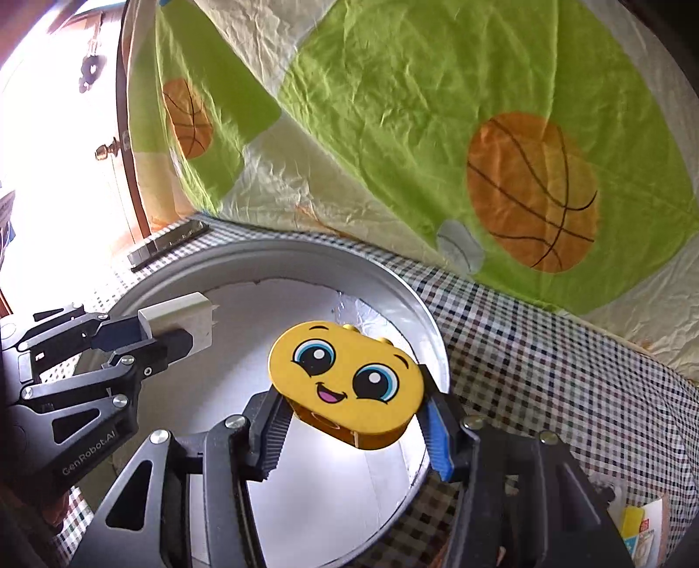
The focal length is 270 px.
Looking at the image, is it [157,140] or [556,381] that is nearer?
[556,381]

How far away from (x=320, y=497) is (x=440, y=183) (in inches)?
11.36

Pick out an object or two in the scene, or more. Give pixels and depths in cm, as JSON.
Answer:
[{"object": "yellow smiling-face block", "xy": [347, 387], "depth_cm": 9.4}]

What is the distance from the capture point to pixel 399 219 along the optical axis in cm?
31.3

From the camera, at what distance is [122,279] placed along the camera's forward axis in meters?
0.30

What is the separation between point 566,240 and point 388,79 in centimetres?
24.0

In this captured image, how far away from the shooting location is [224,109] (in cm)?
29.1

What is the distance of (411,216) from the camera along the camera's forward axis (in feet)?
0.99

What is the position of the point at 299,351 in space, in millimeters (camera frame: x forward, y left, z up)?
(105, 21, -20)

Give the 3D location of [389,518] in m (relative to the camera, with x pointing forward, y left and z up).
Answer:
(0.119, -0.022, -0.129)

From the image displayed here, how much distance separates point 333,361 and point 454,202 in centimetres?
22.9

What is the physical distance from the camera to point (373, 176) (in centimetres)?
28.4

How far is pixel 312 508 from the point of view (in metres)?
0.12

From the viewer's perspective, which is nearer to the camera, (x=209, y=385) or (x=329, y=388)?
(x=329, y=388)

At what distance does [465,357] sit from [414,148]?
20.7 centimetres

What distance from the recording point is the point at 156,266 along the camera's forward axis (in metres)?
0.33

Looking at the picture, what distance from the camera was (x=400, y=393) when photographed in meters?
0.09

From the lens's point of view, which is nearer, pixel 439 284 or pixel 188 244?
pixel 439 284
